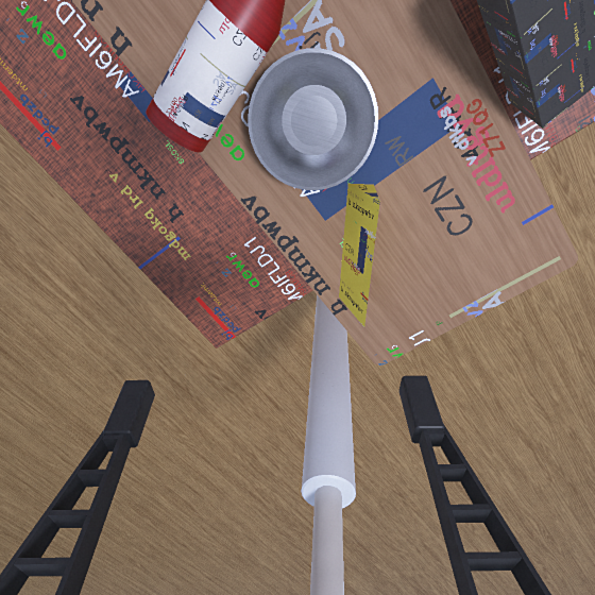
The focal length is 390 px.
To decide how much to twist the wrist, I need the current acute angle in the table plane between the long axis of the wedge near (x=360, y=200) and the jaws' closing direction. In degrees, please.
88
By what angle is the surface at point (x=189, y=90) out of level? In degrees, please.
1
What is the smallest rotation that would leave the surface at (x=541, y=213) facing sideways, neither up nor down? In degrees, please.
90
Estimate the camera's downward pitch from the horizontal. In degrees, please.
61
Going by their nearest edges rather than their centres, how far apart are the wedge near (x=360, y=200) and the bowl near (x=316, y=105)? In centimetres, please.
2
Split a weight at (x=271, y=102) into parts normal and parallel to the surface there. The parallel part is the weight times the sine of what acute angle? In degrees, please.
46
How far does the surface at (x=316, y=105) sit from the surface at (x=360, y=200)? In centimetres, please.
10
